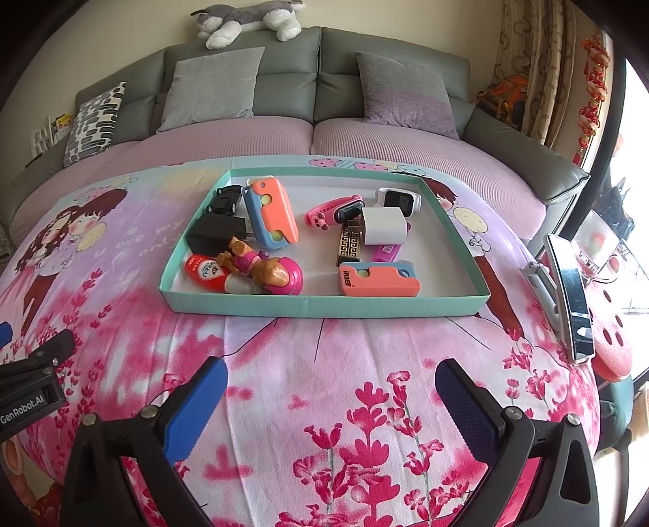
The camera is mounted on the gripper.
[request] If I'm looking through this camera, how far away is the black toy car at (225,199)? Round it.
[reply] Close to 27cm.
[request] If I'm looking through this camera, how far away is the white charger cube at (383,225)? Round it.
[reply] Close to 23cm.
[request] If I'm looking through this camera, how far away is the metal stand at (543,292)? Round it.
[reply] Close to 24cm.
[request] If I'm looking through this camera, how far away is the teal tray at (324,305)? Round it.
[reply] Close to 19cm.
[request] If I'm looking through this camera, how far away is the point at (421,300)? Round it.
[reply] Close to 19cm.
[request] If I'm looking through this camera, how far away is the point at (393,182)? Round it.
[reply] Close to 35cm.
